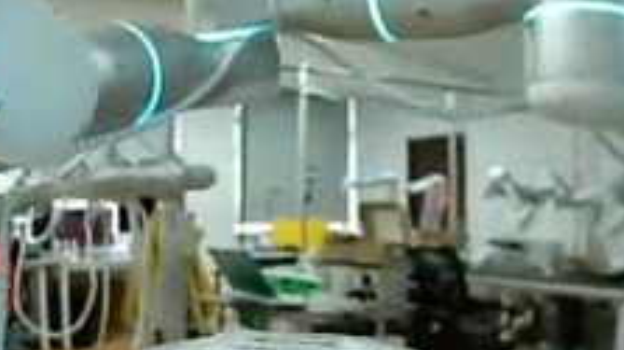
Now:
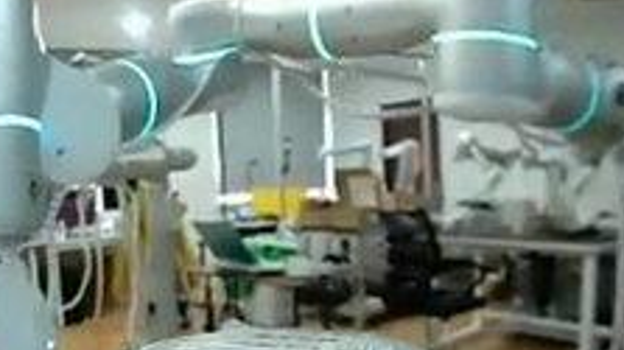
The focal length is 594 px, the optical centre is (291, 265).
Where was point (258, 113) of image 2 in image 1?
[283, 135]
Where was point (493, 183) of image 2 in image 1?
[525, 222]
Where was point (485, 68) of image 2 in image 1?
[599, 49]
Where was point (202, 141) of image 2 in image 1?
[224, 163]
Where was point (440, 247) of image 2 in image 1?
[467, 287]
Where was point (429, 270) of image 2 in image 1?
[455, 310]
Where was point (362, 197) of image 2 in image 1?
[387, 231]
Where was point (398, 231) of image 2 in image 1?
[423, 268]
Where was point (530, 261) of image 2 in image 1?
[558, 305]
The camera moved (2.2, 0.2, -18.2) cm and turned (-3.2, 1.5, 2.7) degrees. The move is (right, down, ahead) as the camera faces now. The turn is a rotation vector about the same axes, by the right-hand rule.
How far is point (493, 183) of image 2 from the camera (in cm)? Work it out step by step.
Match in image 1: (525, 222)
Lens distortion: too large to triangulate
Depth by eye ~ 351.4 cm
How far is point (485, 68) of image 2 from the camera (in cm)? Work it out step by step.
Match in image 1: (599, 49)
Lens distortion: too large to triangulate
Depth by eye ~ 59.2 cm
